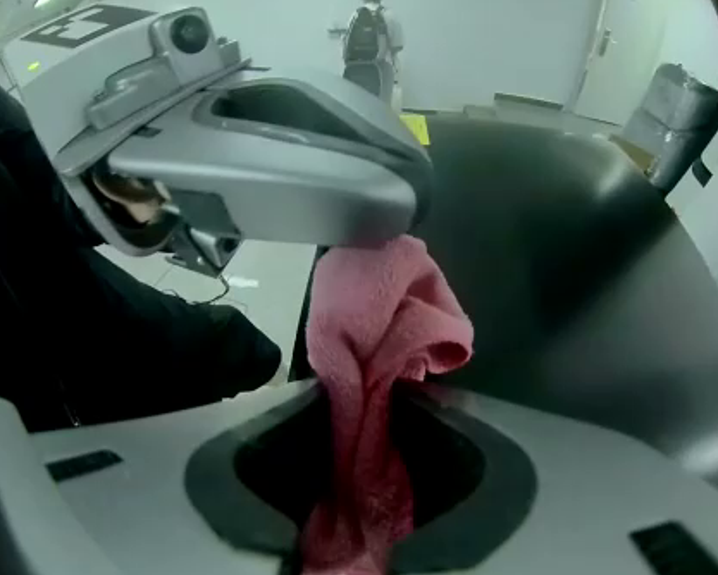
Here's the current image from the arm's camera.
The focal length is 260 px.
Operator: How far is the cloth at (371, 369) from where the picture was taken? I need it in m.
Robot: 0.100 m
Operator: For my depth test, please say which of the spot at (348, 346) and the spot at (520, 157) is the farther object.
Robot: the spot at (520, 157)
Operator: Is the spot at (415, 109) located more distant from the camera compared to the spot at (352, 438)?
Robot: yes
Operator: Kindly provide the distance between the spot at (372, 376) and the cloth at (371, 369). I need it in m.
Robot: 0.003 m
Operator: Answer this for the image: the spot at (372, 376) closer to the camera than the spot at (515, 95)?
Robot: yes
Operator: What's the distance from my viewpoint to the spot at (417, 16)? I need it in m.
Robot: 1.843 m
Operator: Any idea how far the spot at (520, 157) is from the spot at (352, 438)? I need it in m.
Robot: 0.324 m
